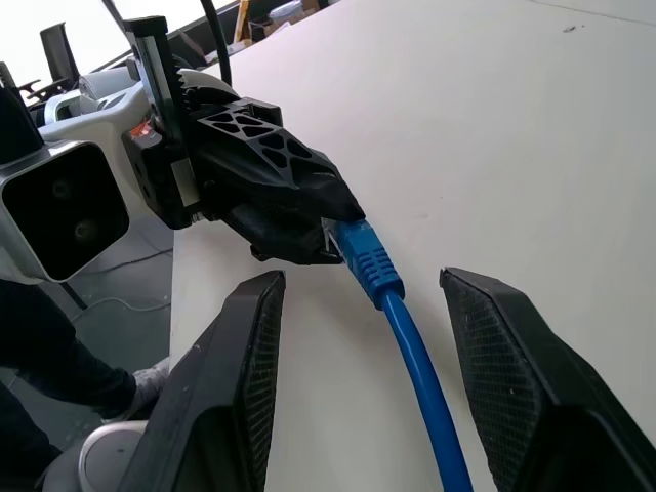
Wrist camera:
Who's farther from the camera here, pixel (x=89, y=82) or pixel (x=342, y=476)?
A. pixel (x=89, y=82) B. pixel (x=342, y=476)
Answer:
A
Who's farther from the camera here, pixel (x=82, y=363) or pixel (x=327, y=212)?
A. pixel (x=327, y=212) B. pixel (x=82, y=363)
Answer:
B
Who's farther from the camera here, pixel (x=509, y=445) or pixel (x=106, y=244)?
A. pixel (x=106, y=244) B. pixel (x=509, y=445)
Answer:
A
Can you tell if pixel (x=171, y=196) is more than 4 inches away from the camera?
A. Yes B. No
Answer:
A
